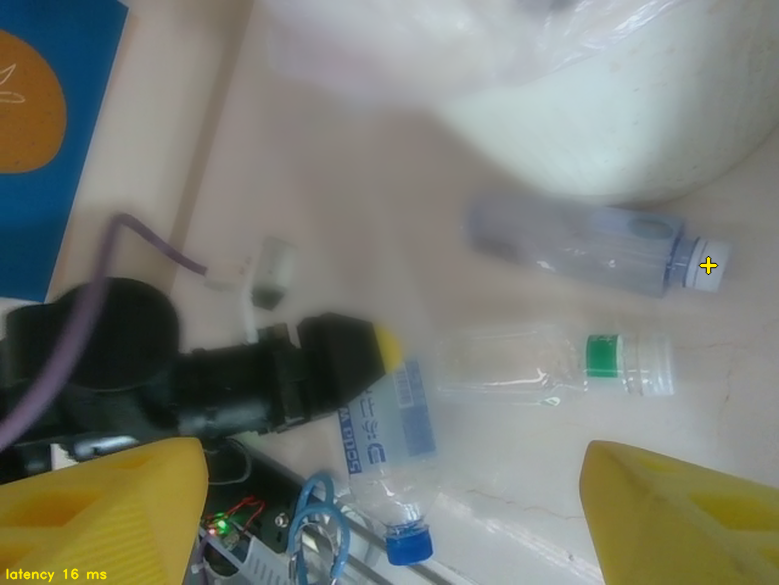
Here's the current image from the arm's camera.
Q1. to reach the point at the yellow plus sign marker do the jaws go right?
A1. yes

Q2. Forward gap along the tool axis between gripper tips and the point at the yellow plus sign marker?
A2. 7.8 in

